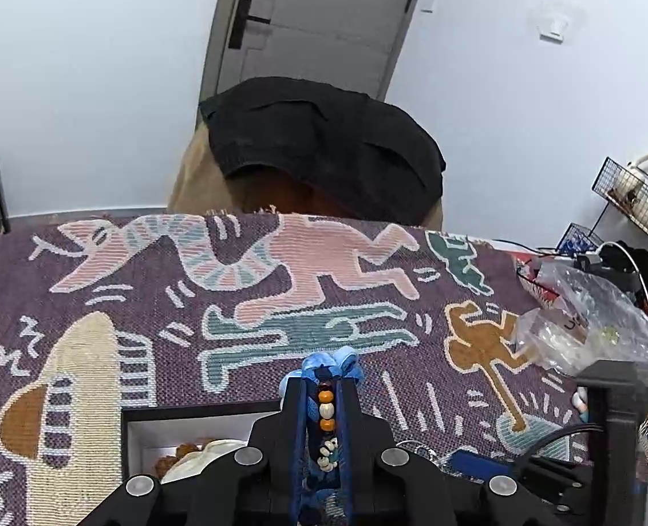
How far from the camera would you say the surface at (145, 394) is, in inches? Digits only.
9.3
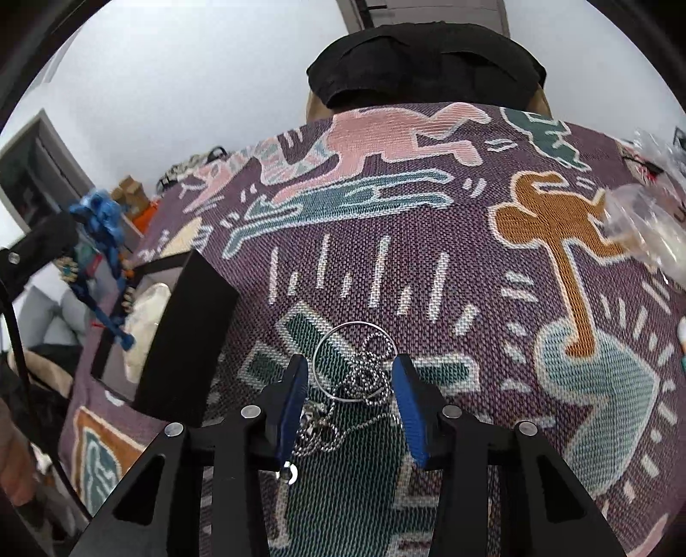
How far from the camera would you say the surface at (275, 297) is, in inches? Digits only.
7.7
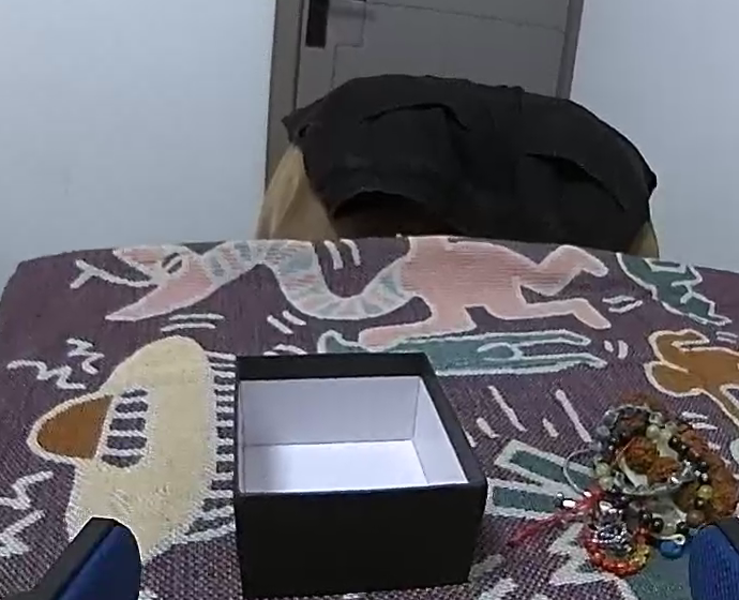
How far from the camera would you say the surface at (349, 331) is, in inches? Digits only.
20.2
